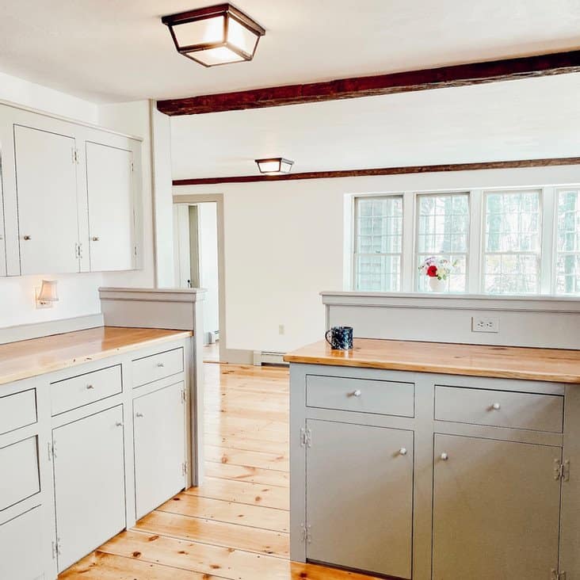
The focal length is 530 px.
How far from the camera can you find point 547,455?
2043mm

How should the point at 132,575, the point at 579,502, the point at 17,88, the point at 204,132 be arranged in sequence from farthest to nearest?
the point at 204,132
the point at 17,88
the point at 132,575
the point at 579,502

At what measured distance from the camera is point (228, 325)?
6965 millimetres

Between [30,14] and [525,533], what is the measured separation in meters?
2.90

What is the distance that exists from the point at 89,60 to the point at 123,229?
1.00m

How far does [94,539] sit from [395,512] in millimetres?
1426

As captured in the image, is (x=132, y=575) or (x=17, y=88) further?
(x=17, y=88)

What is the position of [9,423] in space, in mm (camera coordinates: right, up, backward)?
(-1093, -519, -2078)

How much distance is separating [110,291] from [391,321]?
1843mm

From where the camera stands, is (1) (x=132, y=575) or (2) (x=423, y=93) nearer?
(1) (x=132, y=575)

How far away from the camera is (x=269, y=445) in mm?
3998

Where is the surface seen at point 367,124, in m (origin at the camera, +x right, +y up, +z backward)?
(0.59, 1.27, -4.07)

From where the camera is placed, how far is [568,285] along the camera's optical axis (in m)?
6.02

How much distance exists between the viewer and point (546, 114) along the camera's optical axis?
3855 mm

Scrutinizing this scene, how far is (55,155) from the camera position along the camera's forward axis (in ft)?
9.36

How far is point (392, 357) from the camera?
2336 mm

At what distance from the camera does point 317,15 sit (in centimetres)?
223

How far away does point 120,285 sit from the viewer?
11.7ft

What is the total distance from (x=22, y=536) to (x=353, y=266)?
17.0 feet

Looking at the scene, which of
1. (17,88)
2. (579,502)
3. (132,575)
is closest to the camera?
(579,502)

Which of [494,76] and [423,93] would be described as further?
[423,93]

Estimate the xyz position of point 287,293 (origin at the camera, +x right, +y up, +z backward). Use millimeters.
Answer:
(-35, -45, -6723)

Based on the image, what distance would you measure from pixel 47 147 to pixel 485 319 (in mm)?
2412
